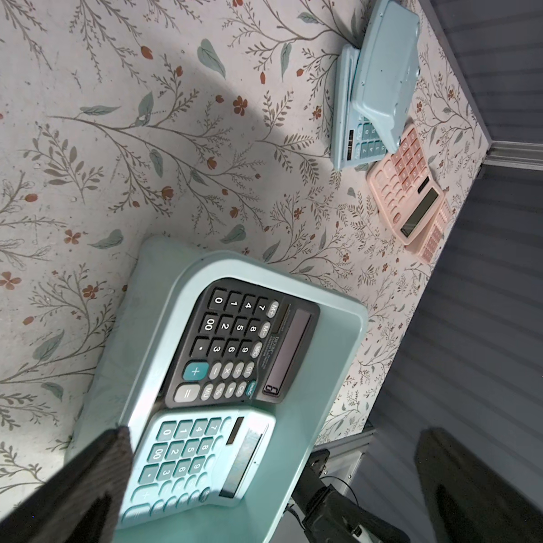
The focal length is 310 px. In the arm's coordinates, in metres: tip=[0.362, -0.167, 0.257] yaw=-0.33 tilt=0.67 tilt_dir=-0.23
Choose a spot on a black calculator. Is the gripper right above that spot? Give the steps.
Black calculator: at (247, 336)
Going straight down, the gripper lands at: (100, 243)
Gap right in the picture: about 0.093 m
Gap up in the picture: about -0.083 m
Picture right, in the arm's axes = (cos(yaw), sin(yaw)) = (cos(-0.33), sin(-0.33)) = (0.946, -0.324)
Picture up, in the arm's axes = (-sin(yaw), cos(yaw)) = (0.324, 0.946)
Move = gap right * picture right + gap up * picture up = 0.093 * (0.946, -0.324) + (-0.083) * (0.324, 0.946) = (0.061, -0.109) m
Target = tip + move = (0.362, -0.167) + (0.061, -0.109) = (0.423, -0.276) m
Distance to move = sqrt(0.061^2 + (-0.109)^2) = 0.125 m
Lined up (within 0.02 m)? 0.125 >= 0.02, so no
